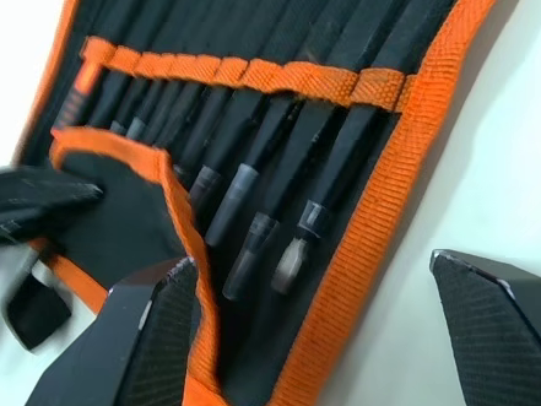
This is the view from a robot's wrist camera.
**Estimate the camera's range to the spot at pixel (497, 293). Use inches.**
3.0 inches.

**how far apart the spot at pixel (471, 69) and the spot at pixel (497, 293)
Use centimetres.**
5.8 centimetres.

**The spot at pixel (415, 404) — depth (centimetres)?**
9.4 centimetres.

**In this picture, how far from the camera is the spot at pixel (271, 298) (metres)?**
0.123 metres.

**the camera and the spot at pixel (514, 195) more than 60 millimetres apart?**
Yes.

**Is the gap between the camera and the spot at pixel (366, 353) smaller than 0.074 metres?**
No.

